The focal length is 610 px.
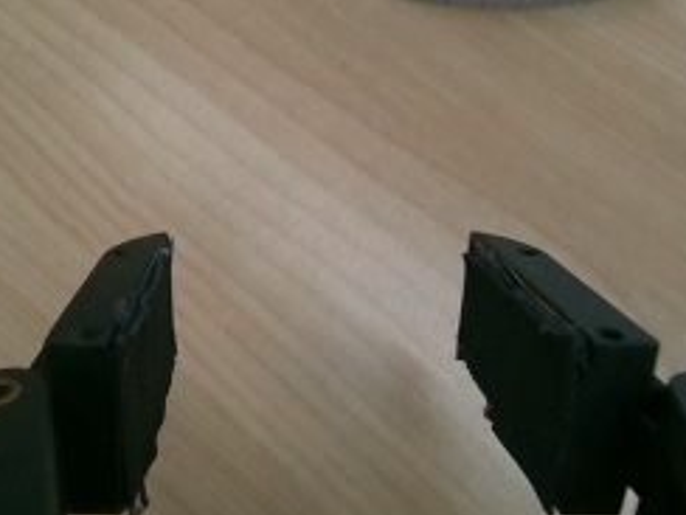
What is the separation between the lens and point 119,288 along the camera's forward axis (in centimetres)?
8.0

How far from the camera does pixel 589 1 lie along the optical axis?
18.0 cm

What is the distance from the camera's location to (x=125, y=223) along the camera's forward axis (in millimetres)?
161

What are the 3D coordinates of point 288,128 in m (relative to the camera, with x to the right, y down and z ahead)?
(-0.016, -0.036, 0.169)

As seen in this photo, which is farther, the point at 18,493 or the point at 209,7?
the point at 209,7

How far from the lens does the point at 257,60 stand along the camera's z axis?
6.93 inches

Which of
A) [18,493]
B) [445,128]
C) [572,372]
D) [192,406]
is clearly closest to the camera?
[18,493]

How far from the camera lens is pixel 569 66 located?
17.4cm

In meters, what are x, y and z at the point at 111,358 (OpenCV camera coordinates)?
(-0.027, 0.012, 0.067)

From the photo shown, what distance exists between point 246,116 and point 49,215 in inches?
2.43

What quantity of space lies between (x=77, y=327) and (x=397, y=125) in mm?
118

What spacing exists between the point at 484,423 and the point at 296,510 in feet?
0.15

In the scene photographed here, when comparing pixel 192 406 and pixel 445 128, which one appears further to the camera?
pixel 445 128

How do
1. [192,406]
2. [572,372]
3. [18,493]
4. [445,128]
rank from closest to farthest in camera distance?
[18,493] < [572,372] < [192,406] < [445,128]

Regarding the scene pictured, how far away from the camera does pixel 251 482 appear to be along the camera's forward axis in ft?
0.46

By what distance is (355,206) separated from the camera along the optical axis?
0.16 meters

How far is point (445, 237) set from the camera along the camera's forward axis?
15.9cm

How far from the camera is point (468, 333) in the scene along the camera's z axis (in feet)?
0.34

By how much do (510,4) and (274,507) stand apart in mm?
149

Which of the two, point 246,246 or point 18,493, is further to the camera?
point 246,246

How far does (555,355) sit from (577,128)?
107 mm

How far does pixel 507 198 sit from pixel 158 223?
91mm

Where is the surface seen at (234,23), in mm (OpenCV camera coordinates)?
(-33, -71, 180)
